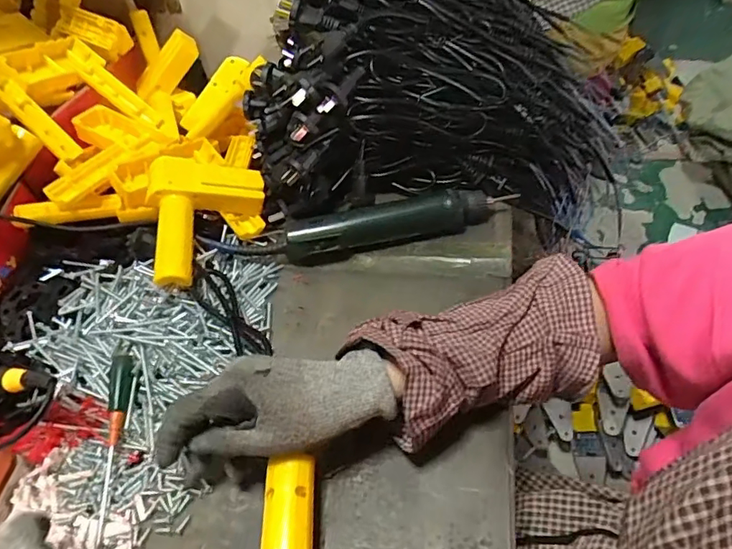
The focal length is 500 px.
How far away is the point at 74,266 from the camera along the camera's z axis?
501 mm

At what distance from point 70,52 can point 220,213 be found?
301 mm

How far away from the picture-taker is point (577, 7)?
1046 mm

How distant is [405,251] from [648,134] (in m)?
1.57

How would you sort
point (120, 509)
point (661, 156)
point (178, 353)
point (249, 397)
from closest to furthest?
point (249, 397) → point (120, 509) → point (178, 353) → point (661, 156)

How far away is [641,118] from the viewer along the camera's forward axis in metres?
1.74

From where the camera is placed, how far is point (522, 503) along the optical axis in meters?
0.50

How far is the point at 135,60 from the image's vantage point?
2.205ft

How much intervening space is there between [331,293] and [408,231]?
0.10 meters

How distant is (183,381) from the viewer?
0.43 m

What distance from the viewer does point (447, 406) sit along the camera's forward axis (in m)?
0.34

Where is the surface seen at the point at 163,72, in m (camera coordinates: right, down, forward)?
(-0.260, -0.259, 0.643)

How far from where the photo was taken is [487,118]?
0.52 meters

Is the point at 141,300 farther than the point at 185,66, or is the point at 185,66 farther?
the point at 185,66

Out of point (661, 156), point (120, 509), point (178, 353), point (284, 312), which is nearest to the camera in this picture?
point (120, 509)

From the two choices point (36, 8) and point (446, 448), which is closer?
point (446, 448)

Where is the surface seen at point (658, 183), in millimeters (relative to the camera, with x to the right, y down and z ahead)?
(937, -291, 1609)

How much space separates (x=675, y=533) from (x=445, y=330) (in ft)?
0.59

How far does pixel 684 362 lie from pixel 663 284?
53 mm

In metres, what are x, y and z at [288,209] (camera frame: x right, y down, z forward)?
(-0.083, -0.070, 0.539)

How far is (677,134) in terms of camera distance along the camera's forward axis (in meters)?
1.74

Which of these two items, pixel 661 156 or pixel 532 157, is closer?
pixel 532 157

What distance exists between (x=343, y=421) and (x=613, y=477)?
977 millimetres
